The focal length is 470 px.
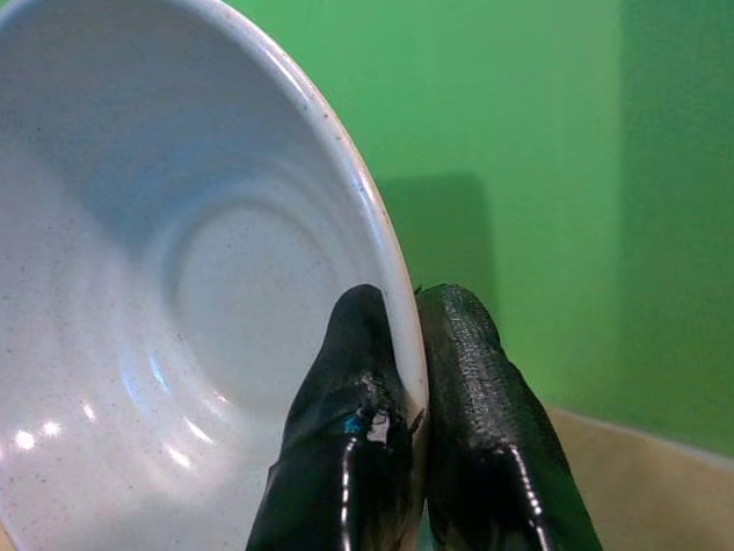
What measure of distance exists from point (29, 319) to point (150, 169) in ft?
0.222

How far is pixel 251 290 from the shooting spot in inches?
5.20

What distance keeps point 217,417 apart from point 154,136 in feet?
0.283

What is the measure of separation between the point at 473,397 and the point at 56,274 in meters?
0.144

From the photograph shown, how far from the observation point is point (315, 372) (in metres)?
0.070

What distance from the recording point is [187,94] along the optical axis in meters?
0.109

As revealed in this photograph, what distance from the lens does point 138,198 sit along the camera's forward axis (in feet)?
0.455

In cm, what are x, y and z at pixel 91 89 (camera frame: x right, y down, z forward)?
(-6.9, -4.6, 11.6)

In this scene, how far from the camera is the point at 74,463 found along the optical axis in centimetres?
15.4

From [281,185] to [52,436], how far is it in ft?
0.388

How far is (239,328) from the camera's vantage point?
0.453 feet

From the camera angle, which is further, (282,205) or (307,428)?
(282,205)

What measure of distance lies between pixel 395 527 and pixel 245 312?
0.085m

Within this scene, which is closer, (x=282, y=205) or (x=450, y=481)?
(x=450, y=481)

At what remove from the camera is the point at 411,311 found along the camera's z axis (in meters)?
0.068

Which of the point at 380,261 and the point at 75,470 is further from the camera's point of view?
the point at 75,470

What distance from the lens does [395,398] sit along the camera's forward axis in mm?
64

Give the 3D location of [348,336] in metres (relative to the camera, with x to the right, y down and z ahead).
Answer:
(-0.003, 0.009, 0.070)

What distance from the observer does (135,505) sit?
0.488ft

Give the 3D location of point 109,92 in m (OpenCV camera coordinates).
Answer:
(-0.064, -0.046, 0.116)
